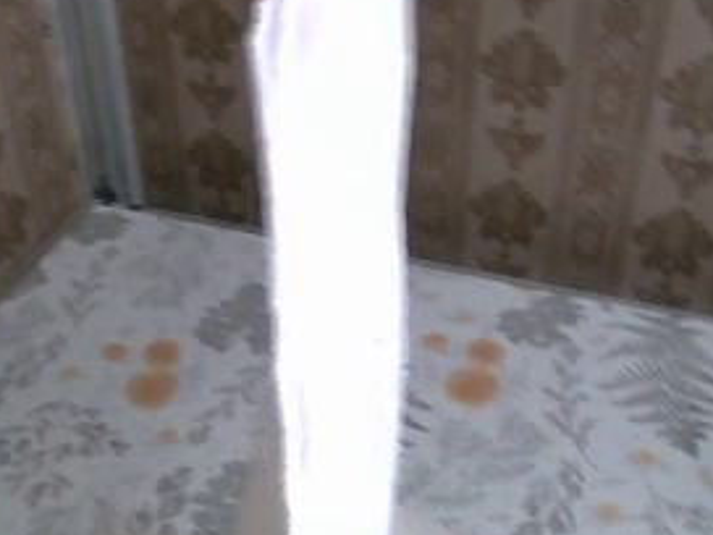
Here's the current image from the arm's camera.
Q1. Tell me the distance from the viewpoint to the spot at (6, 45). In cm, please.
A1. Its depth is about 85.6 centimeters.

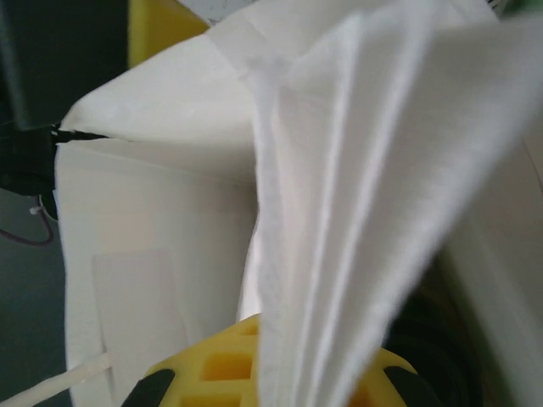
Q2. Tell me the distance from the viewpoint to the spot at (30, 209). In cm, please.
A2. Its depth is about 48.8 centimeters.

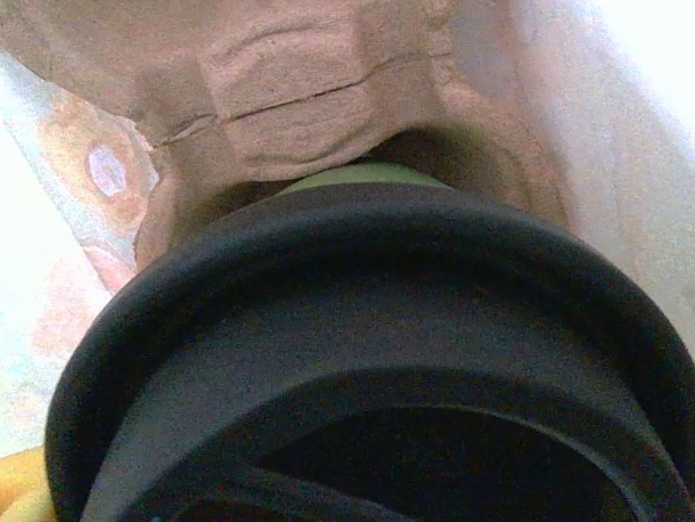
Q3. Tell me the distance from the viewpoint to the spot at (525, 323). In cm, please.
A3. Its depth is about 6.0 centimeters.

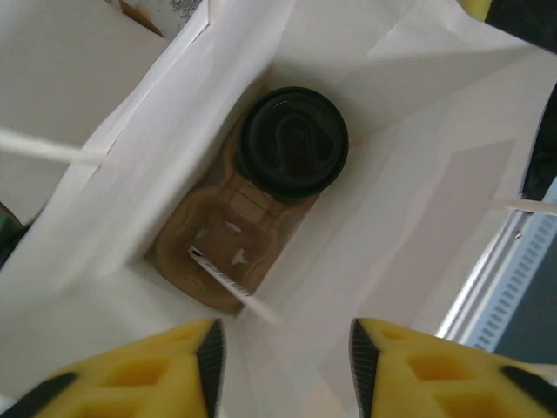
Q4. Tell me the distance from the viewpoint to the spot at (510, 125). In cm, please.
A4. Its depth is about 14.2 centimeters.

